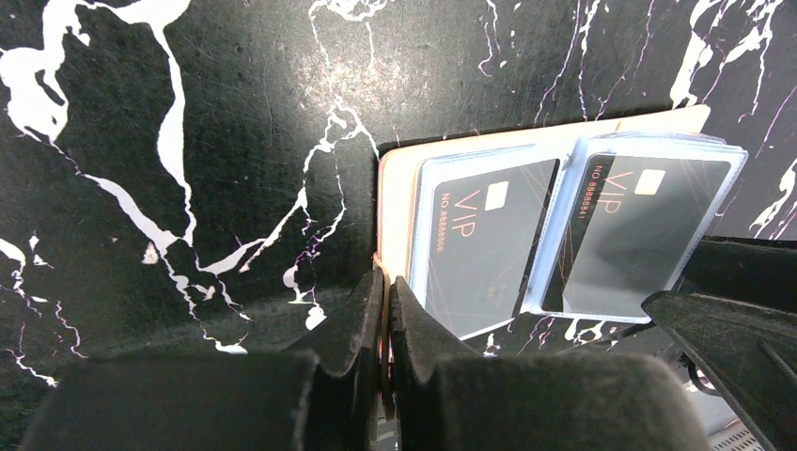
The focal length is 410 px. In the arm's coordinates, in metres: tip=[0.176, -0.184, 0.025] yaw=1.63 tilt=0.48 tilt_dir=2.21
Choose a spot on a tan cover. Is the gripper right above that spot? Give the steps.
Tan cover: at (395, 201)
Spot straight below the gripper: (374, 261)
Gap right in the picture ≈ 0.007 m
Gap up in the picture ≈ 0.028 m
Picture right, in the arm's axes = (cos(yaw), sin(yaw)) = (cos(1.63), sin(1.63)) = (-0.059, 0.998)
Picture up, in the arm's axes = (-sin(yaw), cos(yaw)) = (-0.998, -0.059)
Move = gap right × picture right + gap up × picture up = 0.007 × (-0.059, 0.998) + 0.028 × (-0.998, -0.059) = (-0.028, 0.005) m
New position = tip + move = (0.176, -0.184) + (-0.028, 0.005) = (0.148, -0.179) m
Length of the move = √((-0.028)² + 0.005²) = 0.028 m
Lined up (within 0.02 m)? 0.028 ≥ 0.02, so no
